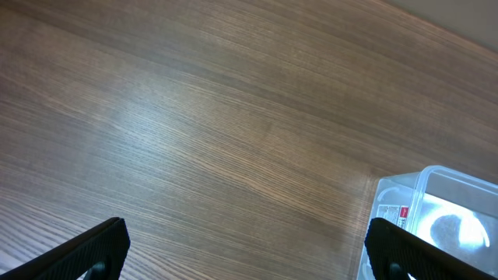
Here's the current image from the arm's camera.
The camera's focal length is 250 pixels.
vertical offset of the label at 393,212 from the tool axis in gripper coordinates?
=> 14.5 cm down
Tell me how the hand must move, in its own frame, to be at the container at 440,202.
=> 28.6 cm to the right, 17.6 cm down, 22.6 cm forward
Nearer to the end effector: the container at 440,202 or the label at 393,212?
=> the label
